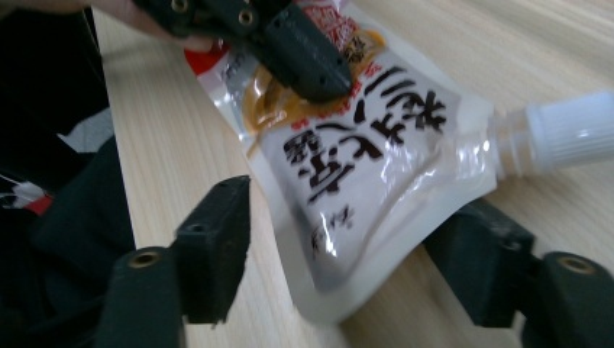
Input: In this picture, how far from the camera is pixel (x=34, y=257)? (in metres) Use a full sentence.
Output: Pixel (x=34, y=257) has a depth from the camera of 0.225 m.
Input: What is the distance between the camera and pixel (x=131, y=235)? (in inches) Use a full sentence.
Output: The depth of pixel (x=131, y=235) is 8.9 in.
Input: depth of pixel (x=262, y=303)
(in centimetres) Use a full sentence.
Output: The distance between the lens and pixel (x=262, y=303) is 12.1 cm.
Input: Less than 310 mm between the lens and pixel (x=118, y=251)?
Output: yes
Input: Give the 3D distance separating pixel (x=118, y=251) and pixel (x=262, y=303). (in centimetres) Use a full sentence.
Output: The distance separating pixel (x=118, y=251) and pixel (x=262, y=303) is roughly 15.6 cm.
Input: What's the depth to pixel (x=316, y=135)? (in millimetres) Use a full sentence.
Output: Measured from the camera, pixel (x=316, y=135) is 123 mm away.
